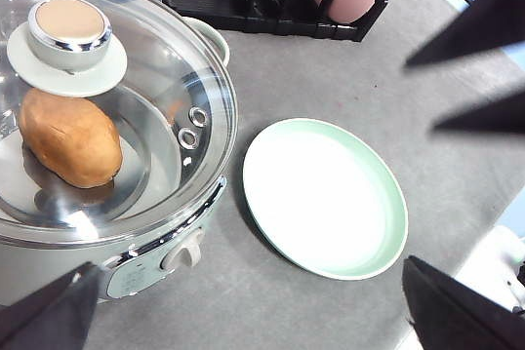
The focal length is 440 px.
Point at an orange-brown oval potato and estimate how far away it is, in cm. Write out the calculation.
Location: (70, 137)
Edge pixels: (23, 100), (117, 171)
Size in the image = √((117 − 23)² + (171 − 100)²) = 118 px
Physical size ≈ 8.8 cm
Distance from the camera = focal length × physical size ÷ size in the image = 440 × 8.8 ÷ 118 = 32.8 cm
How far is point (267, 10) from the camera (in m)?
0.66
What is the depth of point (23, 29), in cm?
27.8
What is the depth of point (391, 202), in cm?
55.0
